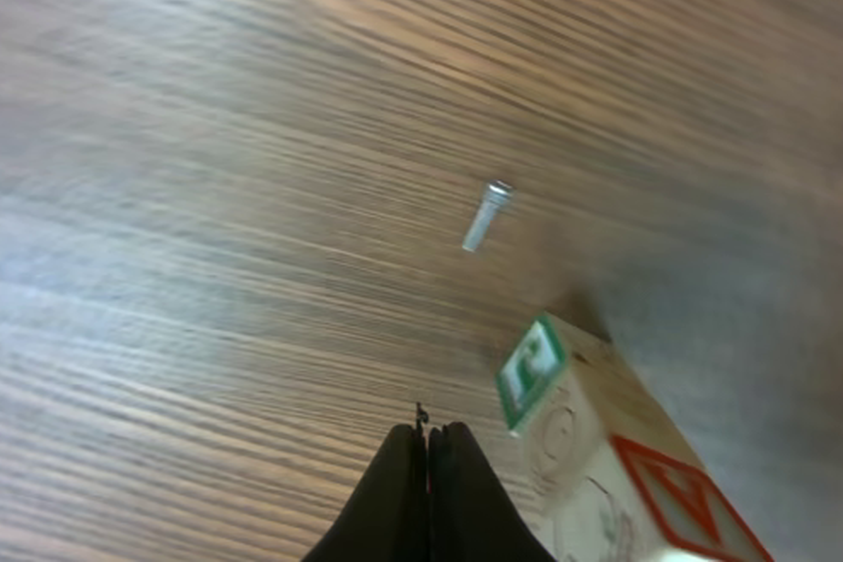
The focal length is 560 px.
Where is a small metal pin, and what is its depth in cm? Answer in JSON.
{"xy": [497, 188], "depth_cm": 16.2}
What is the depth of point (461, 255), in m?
0.170
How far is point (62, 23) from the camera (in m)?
0.141
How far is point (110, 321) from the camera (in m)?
0.171
